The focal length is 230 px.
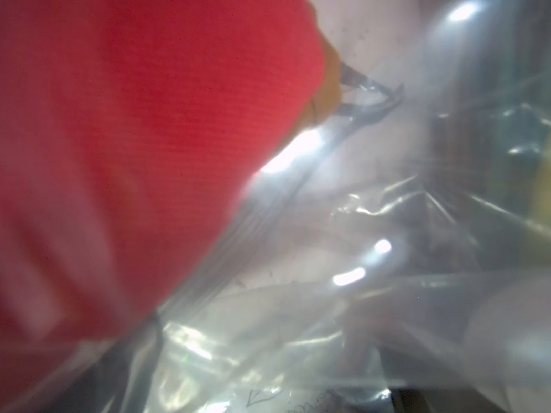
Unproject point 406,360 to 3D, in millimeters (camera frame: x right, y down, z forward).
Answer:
(44, 48, 79)

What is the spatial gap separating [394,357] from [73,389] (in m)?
0.104

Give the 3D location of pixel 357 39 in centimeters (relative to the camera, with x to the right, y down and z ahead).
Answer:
(4.1, -8.0, 11.7)

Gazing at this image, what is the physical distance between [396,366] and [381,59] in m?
0.137

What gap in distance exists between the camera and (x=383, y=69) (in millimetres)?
127

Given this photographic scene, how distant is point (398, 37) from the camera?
5.07 inches

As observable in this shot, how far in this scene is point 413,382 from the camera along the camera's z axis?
8.1 cm

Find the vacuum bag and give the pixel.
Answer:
(381, 285)

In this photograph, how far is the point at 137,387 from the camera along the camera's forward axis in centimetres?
8.2

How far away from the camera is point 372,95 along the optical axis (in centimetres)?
12.7

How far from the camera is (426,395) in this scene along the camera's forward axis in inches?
2.94

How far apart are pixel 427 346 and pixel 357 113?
0.463ft

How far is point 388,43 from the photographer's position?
0.127 meters

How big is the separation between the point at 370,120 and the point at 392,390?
0.383ft

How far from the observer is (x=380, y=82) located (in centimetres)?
12.8
